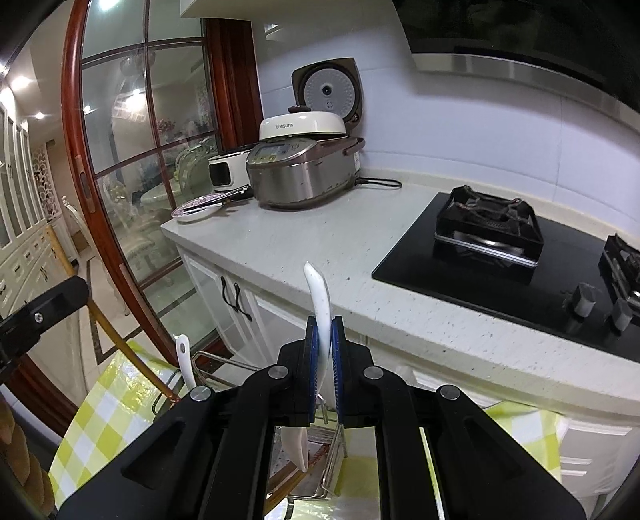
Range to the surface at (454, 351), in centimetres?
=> About 23.5 cm.
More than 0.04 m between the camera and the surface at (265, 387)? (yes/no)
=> Yes
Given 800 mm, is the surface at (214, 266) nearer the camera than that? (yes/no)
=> Yes
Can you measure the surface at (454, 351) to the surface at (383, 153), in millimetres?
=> Best guess: 709 mm.
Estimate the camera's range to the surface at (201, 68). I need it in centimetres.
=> 75.5 cm.
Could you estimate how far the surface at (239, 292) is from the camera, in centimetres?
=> The depth is 59.5 cm.
